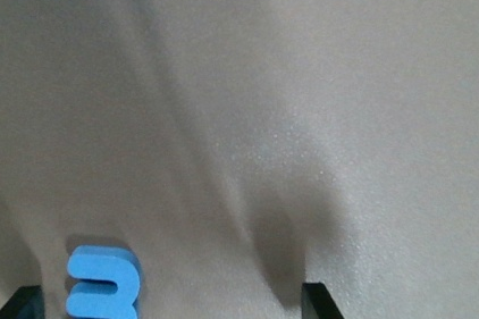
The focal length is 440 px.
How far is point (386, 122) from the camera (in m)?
0.148
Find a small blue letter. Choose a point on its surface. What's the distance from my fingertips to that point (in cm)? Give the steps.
Where the fingertips would meet: at (173, 290), depth ≈ 16.4 cm
Small blue letter: at (102, 301), depth ≈ 14.6 cm
Ahead = object depth − fingertip depth = 14.6 − 16.4 = -1.8 cm
Right of the fingertips ≈ -2.2 cm
Down from the fingertips ≈ -0.3 cm
Straight-line distance = √(ahead² + right² + down²) = √((-1.8)² + (-2.2)² + (-0.3)²) = 2.9 cm
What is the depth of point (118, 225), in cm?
15.1
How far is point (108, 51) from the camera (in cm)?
14.3
